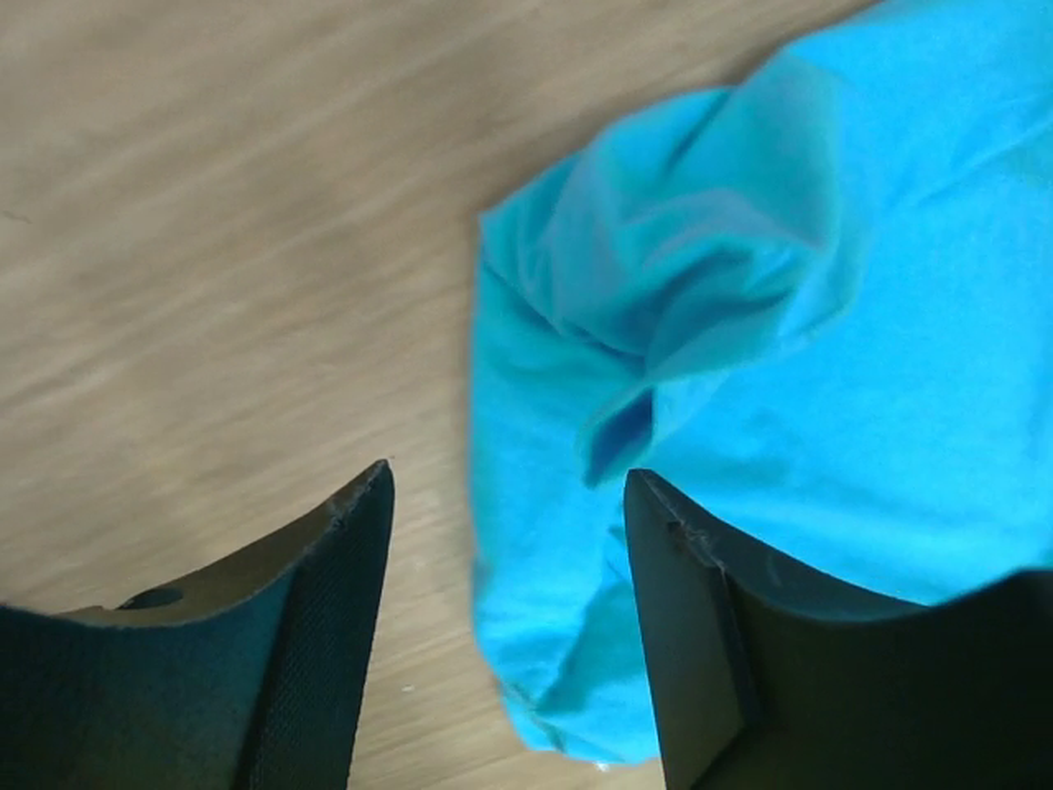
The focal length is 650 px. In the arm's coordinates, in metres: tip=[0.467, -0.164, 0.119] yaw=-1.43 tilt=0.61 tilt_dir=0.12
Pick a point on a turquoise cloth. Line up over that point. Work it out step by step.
Turquoise cloth: at (774, 300)
Where the gripper would land: (512, 381)
Gap right in the image ≈ 0.061 m
Gap up in the image ≈ 0.040 m
Image right, in the arm's axes = (cos(yaw), sin(yaw)) = (cos(-1.43), sin(-1.43)) = (0.140, -0.990)
Image up, in the arm's axes = (-sin(yaw), cos(yaw)) = (0.990, 0.140)
Move = gap right · image right + gap up · image up = 0.061 · (0.140, -0.990) + 0.040 · (0.990, 0.140) = (0.048, -0.055) m
Goal = tip + move = (0.467, -0.164) + (0.048, -0.055) = (0.515, -0.219) m
Length of the move = √(0.048² + (-0.055)²) = 0.073 m
Already lined up (within 0.02 m)? 0.073 ≥ 0.02, so no
